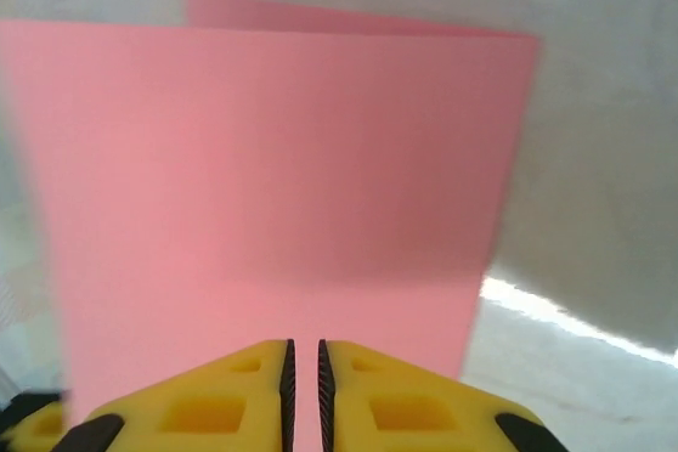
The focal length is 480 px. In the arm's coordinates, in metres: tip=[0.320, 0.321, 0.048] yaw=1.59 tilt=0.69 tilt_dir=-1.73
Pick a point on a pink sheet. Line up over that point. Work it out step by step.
Pink sheet: at (244, 187)
Where the gripper would land: (395, 286)
Offset right in the picture ~ -0.048 m
Offset up in the picture ~ 0.017 m
Picture right, in the arm's axes = (cos(yaw), sin(yaw)) = (cos(1.59), sin(1.59)) = (-0.019, 1.000)
Picture up, in the arm's axes = (-sin(yaw), cos(yaw)) = (-1.000, -0.019)
Move = offset right * picture right + offset up * picture up = -0.048 * (-0.019, 1.000) + 0.017 * (-1.000, -0.019) = (-0.016, -0.048) m
Goal = tip + move = (0.320, 0.321) + (-0.016, -0.048) = (0.304, 0.273) m
Distance to move = sqrt((-0.016)**2 + (-0.048)**2) = 0.051 m
Already lined up (within 0.02 m)? 0.051 >= 0.02, so no
